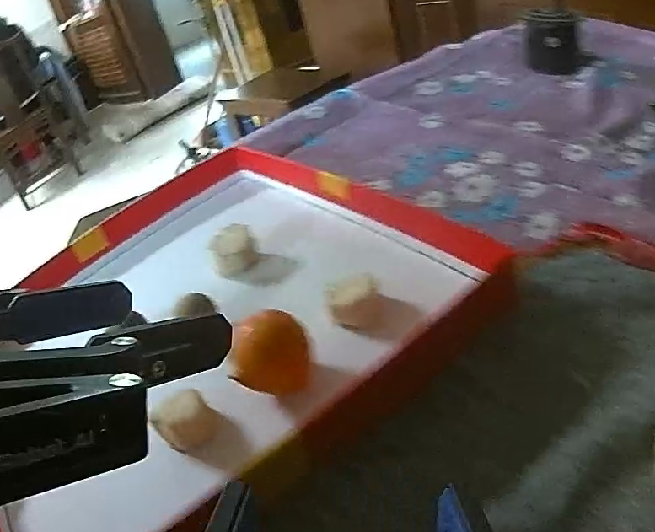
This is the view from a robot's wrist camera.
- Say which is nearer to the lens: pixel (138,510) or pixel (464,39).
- Pixel (138,510).
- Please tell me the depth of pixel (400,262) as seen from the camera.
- Looks like 27.7 centimetres.
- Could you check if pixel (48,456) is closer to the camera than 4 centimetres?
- No.
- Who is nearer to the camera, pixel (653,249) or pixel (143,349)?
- Pixel (143,349) is closest.
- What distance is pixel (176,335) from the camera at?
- I'd estimate 15.0 centimetres.
